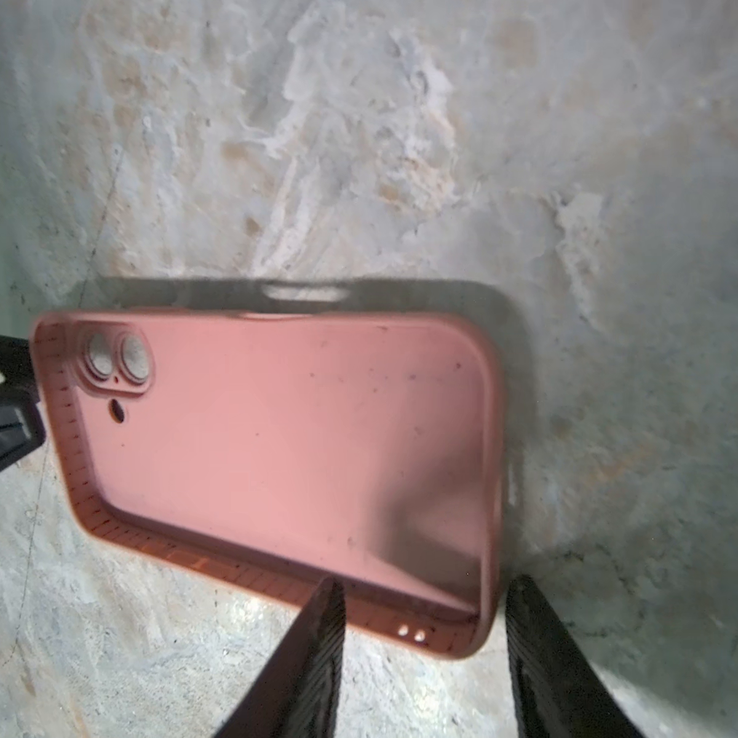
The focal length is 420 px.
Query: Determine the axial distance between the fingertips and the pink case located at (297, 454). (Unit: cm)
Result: 2.8 cm
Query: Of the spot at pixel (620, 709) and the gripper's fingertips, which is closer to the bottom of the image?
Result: The spot at pixel (620, 709)
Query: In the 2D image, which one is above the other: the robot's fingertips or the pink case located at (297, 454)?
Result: The pink case located at (297, 454)
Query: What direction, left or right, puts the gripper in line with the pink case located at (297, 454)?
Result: Left
